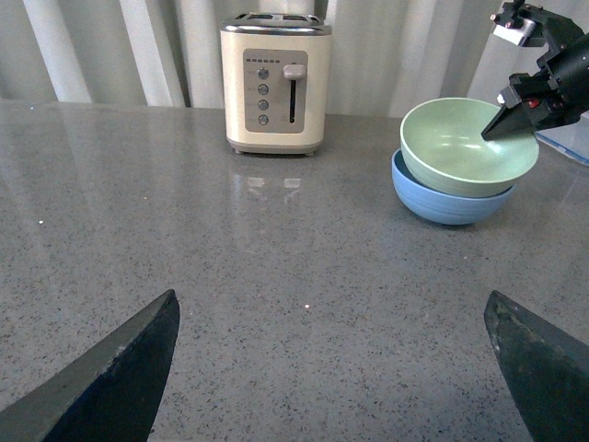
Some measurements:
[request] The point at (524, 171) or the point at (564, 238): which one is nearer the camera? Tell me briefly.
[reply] The point at (524, 171) sits closer.
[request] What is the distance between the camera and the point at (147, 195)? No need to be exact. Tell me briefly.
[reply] I'd say 18 inches.
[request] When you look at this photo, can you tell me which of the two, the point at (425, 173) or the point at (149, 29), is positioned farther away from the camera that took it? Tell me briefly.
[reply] The point at (149, 29) is more distant.
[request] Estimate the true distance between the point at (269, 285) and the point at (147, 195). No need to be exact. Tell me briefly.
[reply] Best guess: 9 inches.
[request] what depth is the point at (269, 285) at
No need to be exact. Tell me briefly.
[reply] I'd estimate 13 inches.
